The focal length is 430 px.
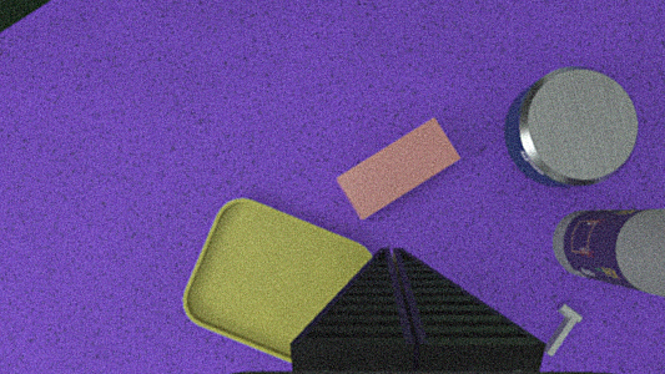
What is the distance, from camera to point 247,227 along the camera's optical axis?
32.0 centimetres

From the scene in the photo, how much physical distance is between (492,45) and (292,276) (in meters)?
0.235

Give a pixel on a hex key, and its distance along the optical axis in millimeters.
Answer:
(563, 327), 314 millimeters

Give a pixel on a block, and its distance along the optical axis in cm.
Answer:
(397, 168), 30.1 cm

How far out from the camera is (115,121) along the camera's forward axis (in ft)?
1.073

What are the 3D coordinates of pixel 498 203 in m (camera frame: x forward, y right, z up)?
(0.326, 0.127, -0.013)

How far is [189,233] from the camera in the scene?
32.2 cm

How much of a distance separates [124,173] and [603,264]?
337mm

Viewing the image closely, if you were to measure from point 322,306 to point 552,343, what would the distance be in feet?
0.563

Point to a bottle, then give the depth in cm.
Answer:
[648, 251], 23.2 cm

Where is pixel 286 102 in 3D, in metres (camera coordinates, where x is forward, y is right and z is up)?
(0.329, -0.035, 0.064)

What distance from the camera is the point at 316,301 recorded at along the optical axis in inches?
12.48

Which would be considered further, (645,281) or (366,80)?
(366,80)

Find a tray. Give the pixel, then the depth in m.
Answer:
(267, 276), 0.318 m

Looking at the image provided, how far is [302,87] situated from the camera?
0.330m

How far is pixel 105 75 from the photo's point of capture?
1.080ft

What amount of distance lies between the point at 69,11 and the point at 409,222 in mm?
306

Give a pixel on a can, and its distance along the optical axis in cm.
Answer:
(572, 127), 29.4 cm

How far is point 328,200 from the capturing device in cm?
32.5

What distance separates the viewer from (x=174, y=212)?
323 mm
